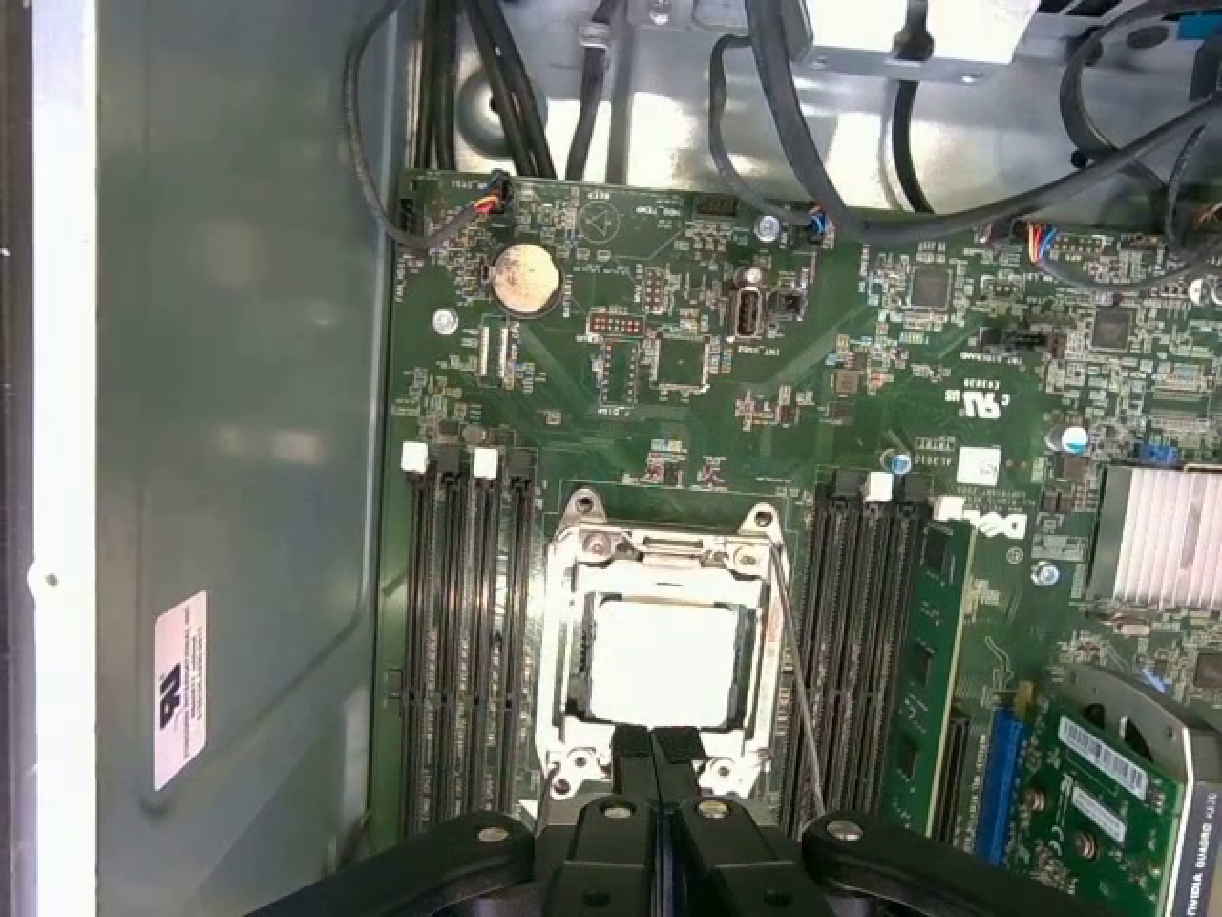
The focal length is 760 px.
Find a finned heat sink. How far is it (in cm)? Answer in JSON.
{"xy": [1156, 535], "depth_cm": 23.3}
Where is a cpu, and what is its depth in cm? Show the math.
Pixel: (663, 663)
Edges: (588, 657), (735, 669)
Apparent size = √((735 − 588)² + (669 − 657)²) = 147 px
Physical size ≈ 4.6 cm
Distance = focal length × physical size / apparent size = 760 × 4.6 / 147 = 23.8 cm
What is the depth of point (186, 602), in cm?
13.0
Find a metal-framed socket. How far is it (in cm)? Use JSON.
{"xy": [575, 652], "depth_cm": 24.3}
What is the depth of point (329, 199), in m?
0.18
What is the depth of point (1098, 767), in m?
0.20
